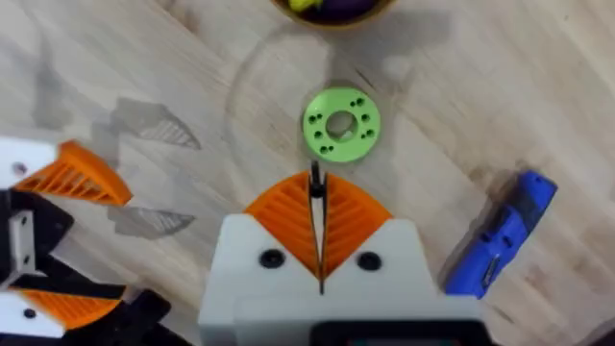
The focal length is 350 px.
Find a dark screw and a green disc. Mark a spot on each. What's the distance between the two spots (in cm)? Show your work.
Dark screw: at (272, 259), depth: about 14.1 cm
Green disc: at (340, 147), depth: about 41.2 cm
Difference across the image: about 7.8 cm
Depth difference = 41.2 - 14.1 = 27.1 cm
Straight-line distance = sqrt(difference across the image^2 + depth difference^2) = sqrt(7.8^2 + 27.1^2) = 28.2 cm
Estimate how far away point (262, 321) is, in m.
0.104
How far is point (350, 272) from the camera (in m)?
0.134
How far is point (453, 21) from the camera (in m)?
0.389
